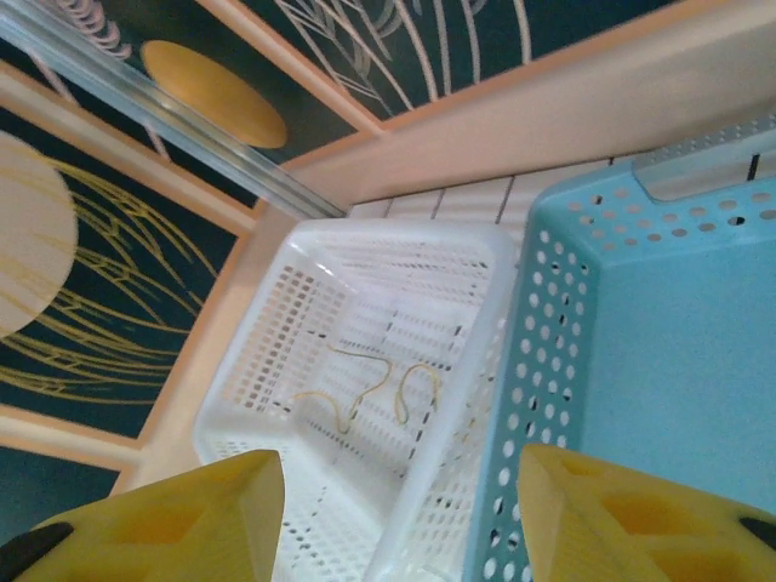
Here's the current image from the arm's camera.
[request] Distance of the white basket at pixel (408, 294) from the lens?
[reply] about 19.4 inches
[request] Tool tip moves 3 inches along its heading. Still short of the light blue basket at pixel (639, 360) afterwards?
[reply] yes
[request] do i go right to grab the white basket at pixel (408, 294)?
[reply] yes
[request] How far left or right of the fingertips is the light blue basket at pixel (639, 360)?
[reply] right by 6.0 inches
